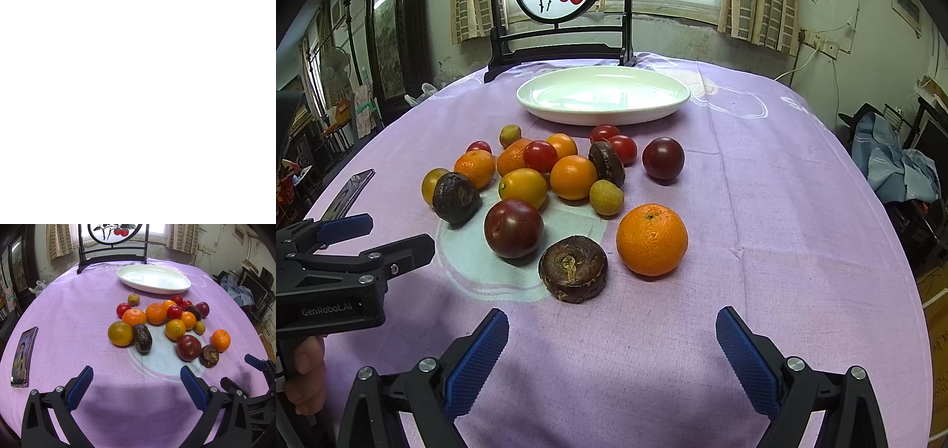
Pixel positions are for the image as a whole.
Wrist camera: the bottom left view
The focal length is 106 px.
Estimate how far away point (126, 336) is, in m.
0.154
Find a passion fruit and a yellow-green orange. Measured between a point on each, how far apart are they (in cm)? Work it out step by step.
Passion fruit: pixel (142, 338), depth ≈ 14.1 cm
Yellow-green orange: pixel (120, 333), depth ≈ 15.3 cm
Difference in the image plane ≈ 3.2 cm
Depth difference = 15.3 − 14.1 = 1.2 cm
Distance = √(difference in the image plane² + depth difference²) = √(3.2² + 1.2²) = 3.4 cm
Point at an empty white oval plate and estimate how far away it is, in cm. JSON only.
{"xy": [153, 279], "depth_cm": 33.8}
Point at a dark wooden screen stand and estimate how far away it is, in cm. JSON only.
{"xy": [112, 258], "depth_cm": 43.6}
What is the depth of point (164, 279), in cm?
34.6
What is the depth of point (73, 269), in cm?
42.9
